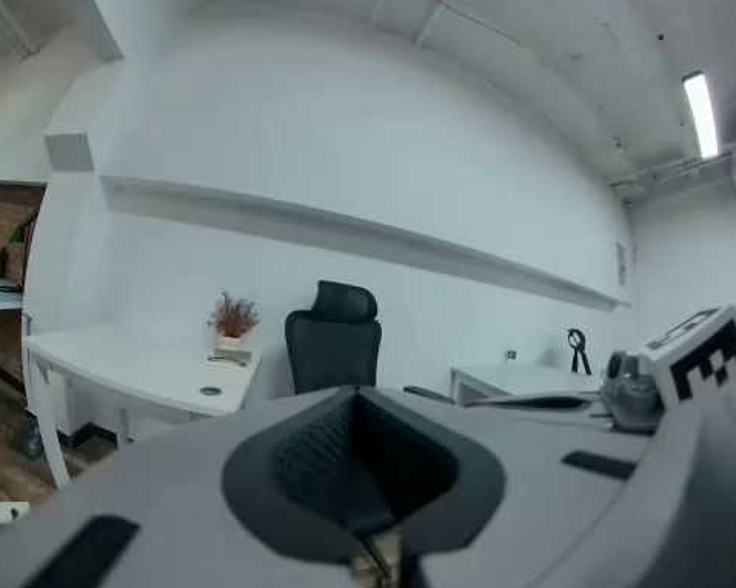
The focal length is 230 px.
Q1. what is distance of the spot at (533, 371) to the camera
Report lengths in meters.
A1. 1.430 m

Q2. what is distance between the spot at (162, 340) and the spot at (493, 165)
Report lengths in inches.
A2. 84.7 in

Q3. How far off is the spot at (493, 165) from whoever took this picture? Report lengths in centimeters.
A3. 134.6 cm

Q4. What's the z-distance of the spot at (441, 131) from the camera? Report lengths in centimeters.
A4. 121.5 cm

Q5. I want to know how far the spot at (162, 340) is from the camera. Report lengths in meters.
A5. 0.821 m

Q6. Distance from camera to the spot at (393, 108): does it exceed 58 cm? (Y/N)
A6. Y

